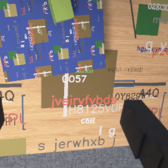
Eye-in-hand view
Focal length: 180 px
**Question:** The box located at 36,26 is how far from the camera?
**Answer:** approx. 0.285 m

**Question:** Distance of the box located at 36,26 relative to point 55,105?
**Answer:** approx. 0.179 m

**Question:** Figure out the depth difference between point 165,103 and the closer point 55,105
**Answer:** approx. 0.092 m

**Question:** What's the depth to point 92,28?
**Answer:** approx. 0.315 m

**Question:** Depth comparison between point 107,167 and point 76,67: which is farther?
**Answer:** point 107,167

